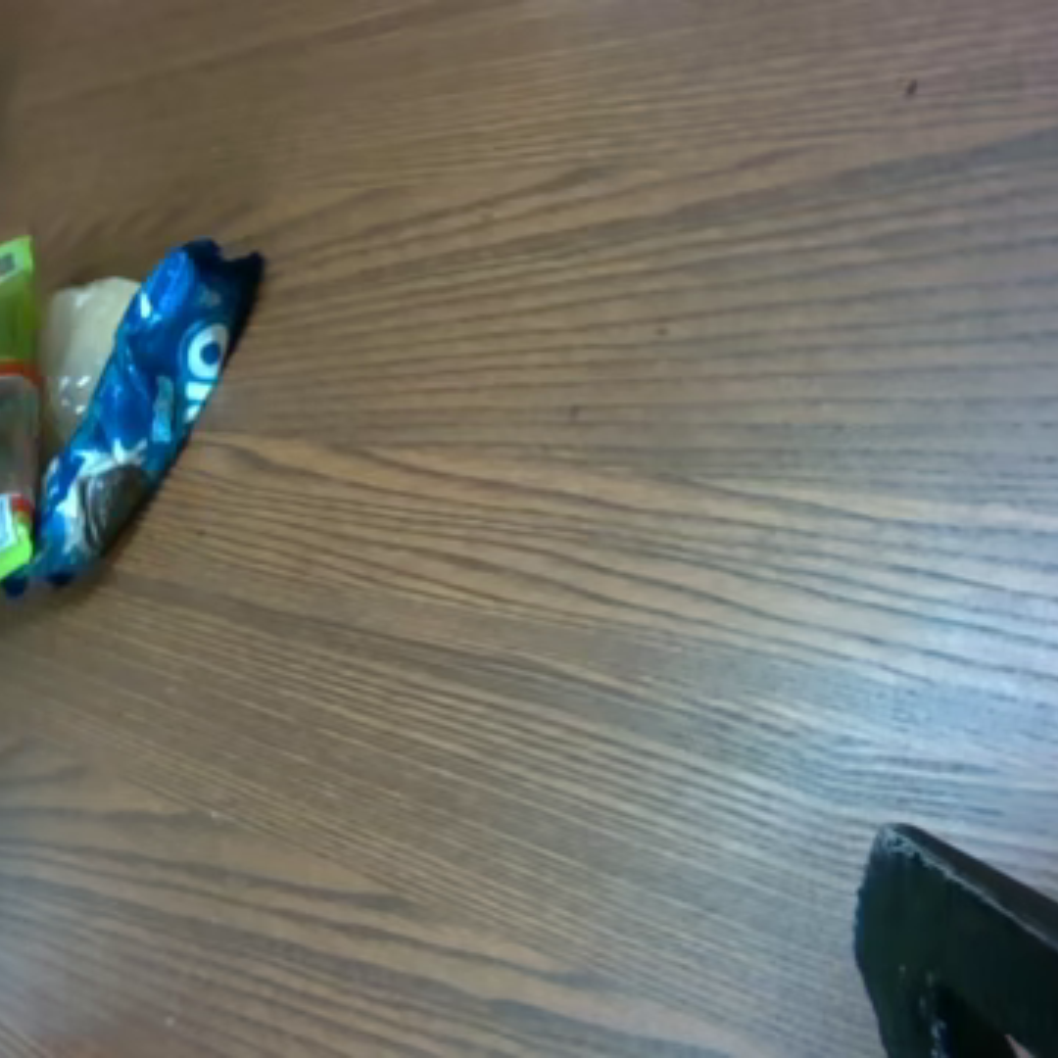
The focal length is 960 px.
Based on the image, is the blue packet less than 9cm across? Yes or no?
Yes
The camera is staying still. Which way should the blue packet move so it's centred from side to side in the photo?
Right
